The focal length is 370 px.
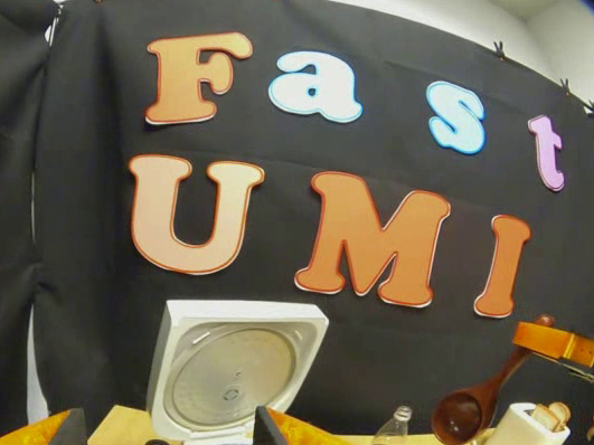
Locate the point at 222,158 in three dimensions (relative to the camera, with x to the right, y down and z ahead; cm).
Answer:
(-17.3, -17.8, 84.1)

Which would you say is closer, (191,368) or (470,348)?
(191,368)

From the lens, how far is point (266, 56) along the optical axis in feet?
2.88

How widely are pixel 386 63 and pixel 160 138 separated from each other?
2.211 ft

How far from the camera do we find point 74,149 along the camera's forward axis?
2.675 ft

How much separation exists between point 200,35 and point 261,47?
0.17 metres

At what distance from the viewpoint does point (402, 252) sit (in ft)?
2.82

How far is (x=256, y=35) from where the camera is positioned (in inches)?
34.79

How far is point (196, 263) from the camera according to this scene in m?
0.82

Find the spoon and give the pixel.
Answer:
(467, 410)

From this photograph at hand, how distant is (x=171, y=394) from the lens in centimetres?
37.7

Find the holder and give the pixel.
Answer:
[524,441]

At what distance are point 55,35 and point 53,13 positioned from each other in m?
0.11

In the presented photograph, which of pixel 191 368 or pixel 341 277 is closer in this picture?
pixel 191 368

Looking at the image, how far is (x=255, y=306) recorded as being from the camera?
0.44 meters

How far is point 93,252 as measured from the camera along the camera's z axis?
0.83 meters

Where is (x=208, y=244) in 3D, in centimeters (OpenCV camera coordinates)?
(-20.8, 5.8, 82.2)

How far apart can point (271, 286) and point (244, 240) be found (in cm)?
13.7

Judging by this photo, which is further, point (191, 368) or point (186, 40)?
point (186, 40)
